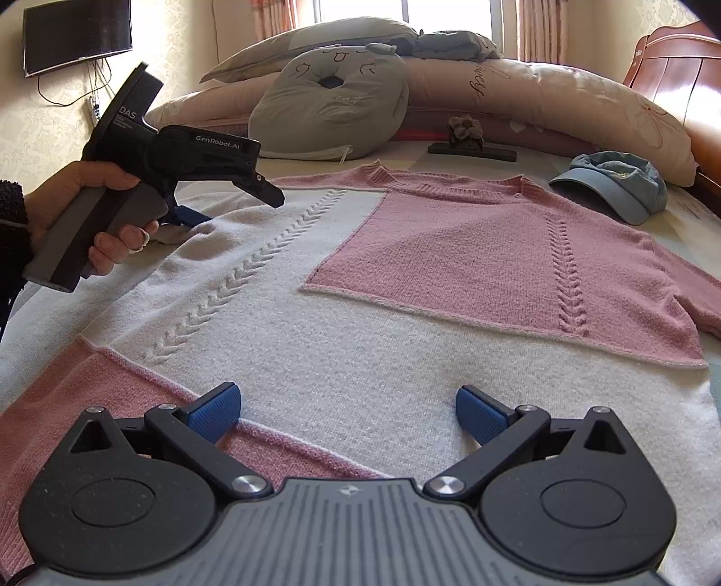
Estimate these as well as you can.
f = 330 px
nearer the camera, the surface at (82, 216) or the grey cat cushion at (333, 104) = surface at (82, 216)
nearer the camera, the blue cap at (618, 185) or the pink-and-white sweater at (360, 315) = pink-and-white sweater
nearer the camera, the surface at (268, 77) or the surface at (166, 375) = surface at (166, 375)
